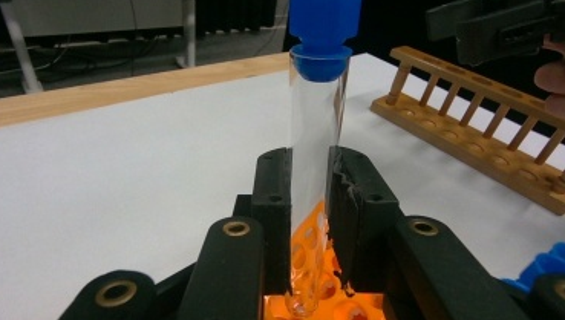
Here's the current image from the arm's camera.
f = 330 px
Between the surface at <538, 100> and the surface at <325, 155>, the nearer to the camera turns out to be the surface at <325, 155>.
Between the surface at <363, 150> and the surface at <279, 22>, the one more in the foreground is the surface at <363, 150>.
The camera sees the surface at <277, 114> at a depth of 41 cm.
